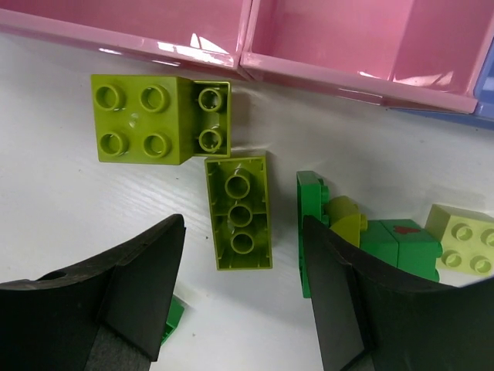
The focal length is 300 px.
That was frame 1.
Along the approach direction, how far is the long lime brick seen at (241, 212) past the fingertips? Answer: 13 millimeters
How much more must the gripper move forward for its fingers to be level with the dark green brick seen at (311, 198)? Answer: 9 millimeters
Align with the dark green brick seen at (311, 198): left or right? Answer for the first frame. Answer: Right
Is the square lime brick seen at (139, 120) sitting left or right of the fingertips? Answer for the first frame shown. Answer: Left
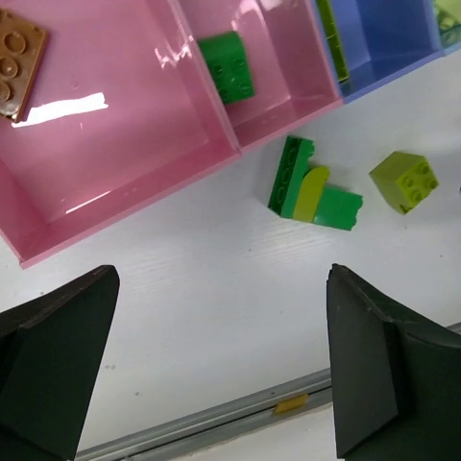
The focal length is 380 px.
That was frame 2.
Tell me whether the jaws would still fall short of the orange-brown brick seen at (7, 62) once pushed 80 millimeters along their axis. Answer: Yes
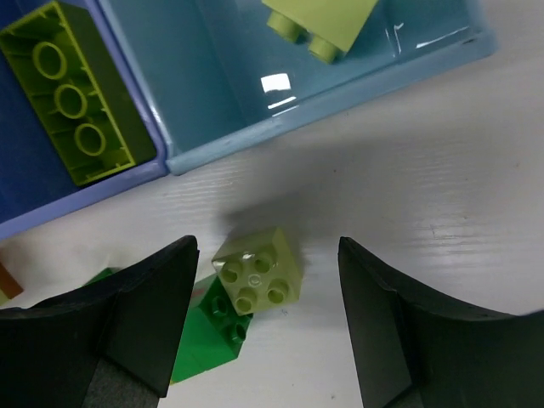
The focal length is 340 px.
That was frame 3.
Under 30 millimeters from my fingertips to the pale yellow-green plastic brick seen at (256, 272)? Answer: Yes
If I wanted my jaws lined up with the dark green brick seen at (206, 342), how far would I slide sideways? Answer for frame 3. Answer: Left: 27 millimeters
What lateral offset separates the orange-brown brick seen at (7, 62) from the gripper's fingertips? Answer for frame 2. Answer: Left: 135 millimeters
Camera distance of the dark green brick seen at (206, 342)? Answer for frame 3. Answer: 150 millimeters
